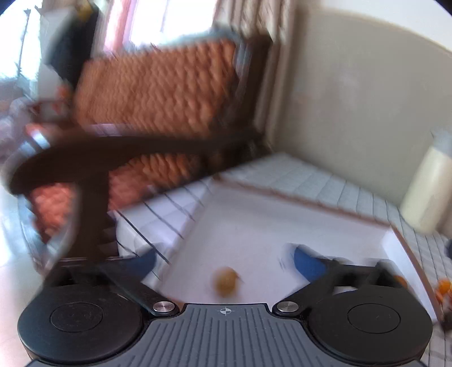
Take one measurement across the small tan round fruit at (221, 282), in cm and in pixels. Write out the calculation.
True size ≈ 2.2 cm
Edges: (213, 282), (236, 282)
Apparent size = 236 - 213 = 23 px
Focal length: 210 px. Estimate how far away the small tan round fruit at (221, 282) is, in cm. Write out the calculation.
Distance from the camera = focal length * true size / apparent size = 210 * 2.2 / 23 = 20.1 cm
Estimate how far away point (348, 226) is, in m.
0.299
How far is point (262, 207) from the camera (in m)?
0.313
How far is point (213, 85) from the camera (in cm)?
55.1
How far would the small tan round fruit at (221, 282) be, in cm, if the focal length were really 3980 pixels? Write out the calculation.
Distance from the camera = focal length * true size / apparent size = 3980 * 2.2 / 23 = 380.7 cm
